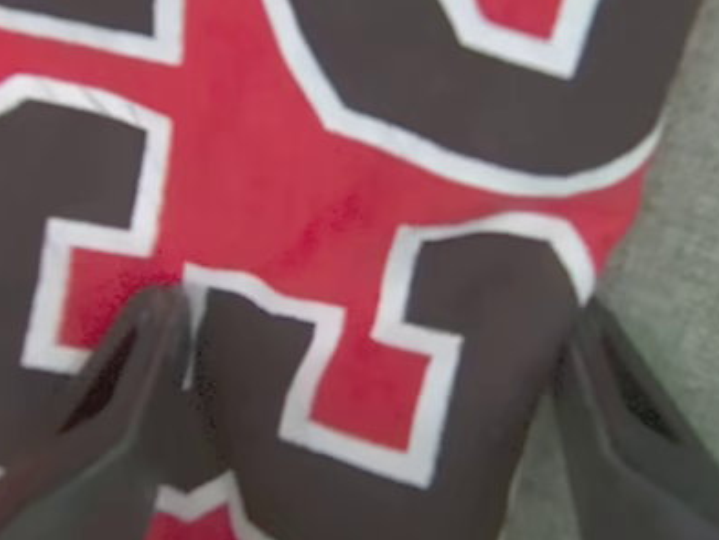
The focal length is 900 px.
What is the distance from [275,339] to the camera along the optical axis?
9.9 centimetres

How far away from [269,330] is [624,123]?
4.3 cm

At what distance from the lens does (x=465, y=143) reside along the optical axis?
88 mm

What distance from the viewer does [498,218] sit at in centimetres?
9.0

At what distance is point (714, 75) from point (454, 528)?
54 mm

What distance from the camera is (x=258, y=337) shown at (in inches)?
3.91

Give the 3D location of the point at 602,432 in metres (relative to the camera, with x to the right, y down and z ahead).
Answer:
(0.022, 0.015, 0.083)

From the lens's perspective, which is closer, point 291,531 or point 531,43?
point 531,43

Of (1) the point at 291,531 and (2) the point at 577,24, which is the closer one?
(2) the point at 577,24

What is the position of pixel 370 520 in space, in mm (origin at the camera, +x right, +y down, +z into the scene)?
(1, 27, 100)

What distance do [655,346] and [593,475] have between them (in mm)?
16

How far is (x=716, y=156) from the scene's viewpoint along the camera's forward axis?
0.282 feet

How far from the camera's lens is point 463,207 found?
90 millimetres

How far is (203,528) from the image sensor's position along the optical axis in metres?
0.11

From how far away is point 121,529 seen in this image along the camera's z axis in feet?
0.27

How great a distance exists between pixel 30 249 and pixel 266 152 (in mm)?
31

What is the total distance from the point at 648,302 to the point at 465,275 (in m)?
0.02

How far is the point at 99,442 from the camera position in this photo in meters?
0.08

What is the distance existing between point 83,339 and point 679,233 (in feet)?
0.22

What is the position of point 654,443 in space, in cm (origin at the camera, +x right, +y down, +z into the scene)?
(2.6, 1.6, 8.2)
